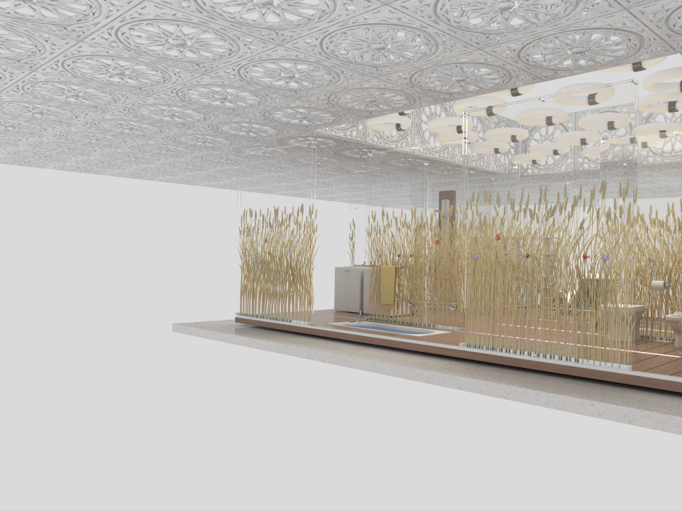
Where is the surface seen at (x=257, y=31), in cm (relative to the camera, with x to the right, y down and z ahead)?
(-68, -183, 482)

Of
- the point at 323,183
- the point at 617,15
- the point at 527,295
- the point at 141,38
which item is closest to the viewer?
the point at 617,15

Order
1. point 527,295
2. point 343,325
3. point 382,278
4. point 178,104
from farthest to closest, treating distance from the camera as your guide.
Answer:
point 382,278 > point 343,325 > point 178,104 > point 527,295

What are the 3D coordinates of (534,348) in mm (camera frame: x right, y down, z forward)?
(1929, 926, 5889)

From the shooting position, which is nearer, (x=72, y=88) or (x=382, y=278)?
(x=72, y=88)

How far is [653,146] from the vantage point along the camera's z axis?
294 inches

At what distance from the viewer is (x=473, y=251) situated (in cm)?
641

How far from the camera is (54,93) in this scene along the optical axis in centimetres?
680

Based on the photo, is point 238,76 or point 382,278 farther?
point 382,278

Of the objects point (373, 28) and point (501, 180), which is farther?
point (501, 180)

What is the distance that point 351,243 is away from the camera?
11.2m

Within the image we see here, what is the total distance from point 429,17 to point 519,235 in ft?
8.20

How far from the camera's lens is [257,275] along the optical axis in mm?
9170

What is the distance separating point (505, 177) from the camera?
615cm

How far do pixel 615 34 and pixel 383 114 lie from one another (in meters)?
3.20

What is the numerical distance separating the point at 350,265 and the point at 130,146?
4450 millimetres

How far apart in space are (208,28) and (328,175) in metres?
8.55

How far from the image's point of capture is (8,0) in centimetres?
431

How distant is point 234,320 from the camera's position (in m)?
10.3

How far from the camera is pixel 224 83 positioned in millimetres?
6278

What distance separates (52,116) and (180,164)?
13.1 feet

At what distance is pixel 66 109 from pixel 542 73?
5755 mm

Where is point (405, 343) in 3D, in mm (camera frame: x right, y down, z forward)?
(778, 1058, 7078)
